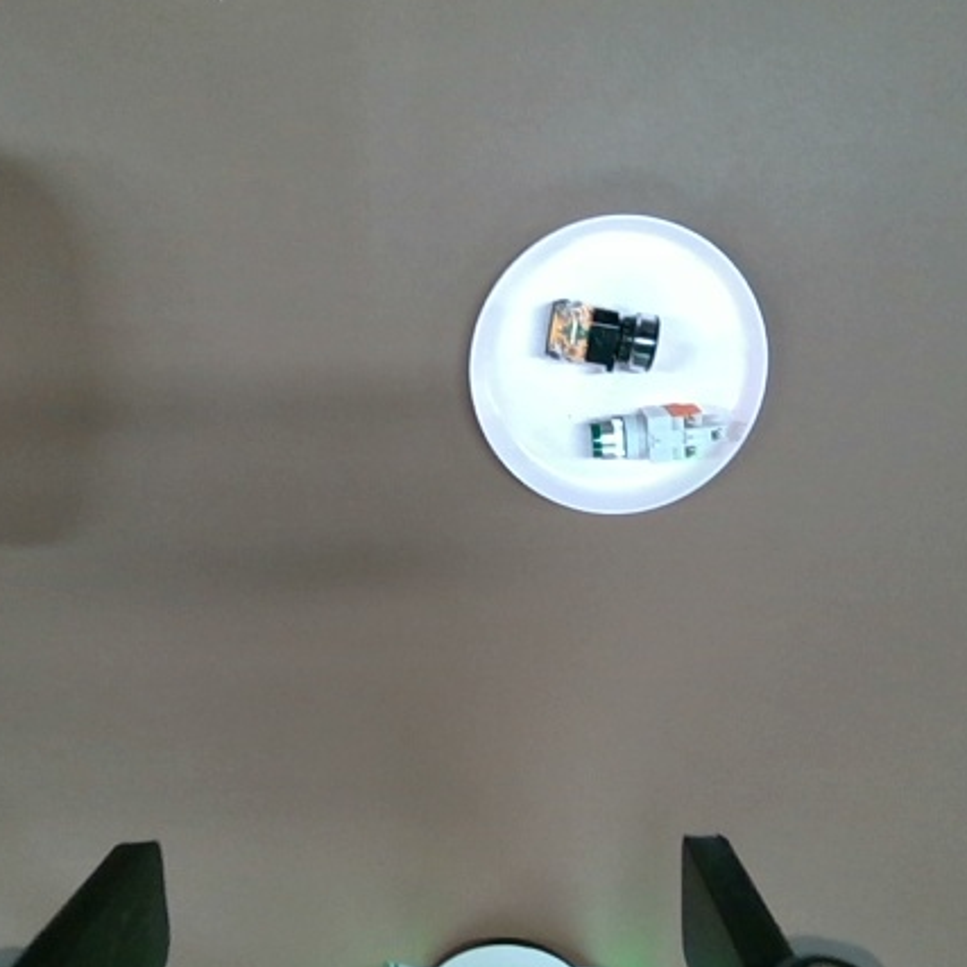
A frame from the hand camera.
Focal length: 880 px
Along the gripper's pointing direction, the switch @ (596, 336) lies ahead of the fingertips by 375 millimetres.
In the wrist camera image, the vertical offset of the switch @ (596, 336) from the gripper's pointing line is 136 millimetres up.
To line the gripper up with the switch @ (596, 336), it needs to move 83 millimetres right.
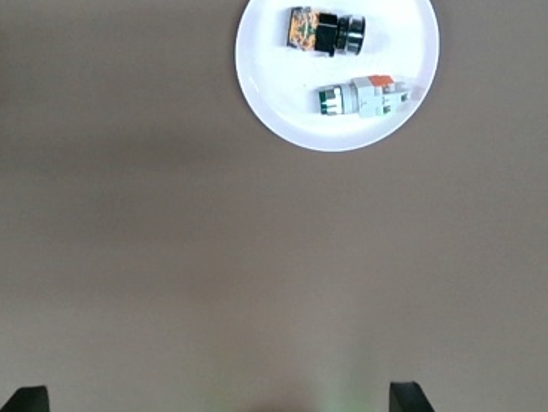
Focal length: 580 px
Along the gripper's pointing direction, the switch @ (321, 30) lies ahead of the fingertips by 350 millimetres.
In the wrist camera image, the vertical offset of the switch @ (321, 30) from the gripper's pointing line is 153 millimetres up.
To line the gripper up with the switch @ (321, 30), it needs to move 69 millimetres right.
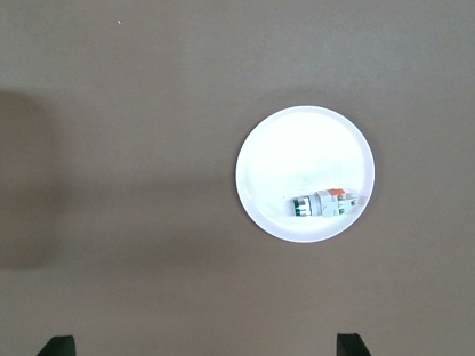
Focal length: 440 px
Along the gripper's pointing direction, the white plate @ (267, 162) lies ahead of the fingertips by 440 millimetres.
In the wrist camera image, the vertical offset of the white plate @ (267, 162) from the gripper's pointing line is 34 millimetres up.
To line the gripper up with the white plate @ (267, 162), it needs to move 58 millimetres right.
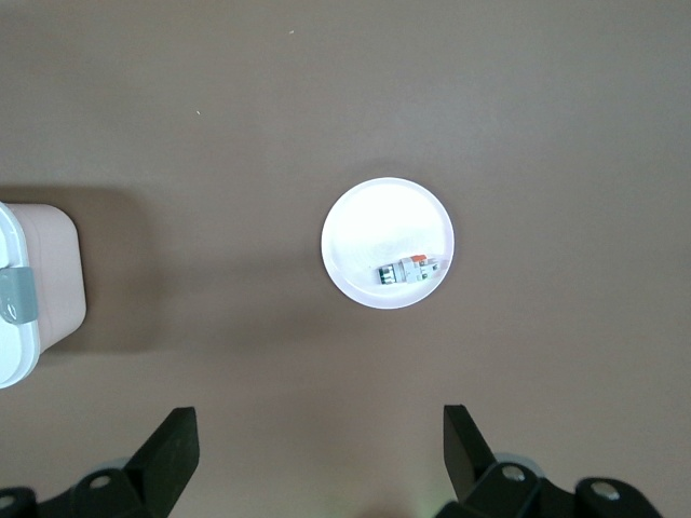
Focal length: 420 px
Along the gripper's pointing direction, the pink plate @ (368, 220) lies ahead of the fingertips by 432 millimetres.
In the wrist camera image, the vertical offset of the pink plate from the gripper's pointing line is 66 millimetres up.
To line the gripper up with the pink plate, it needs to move 44 millimetres right.
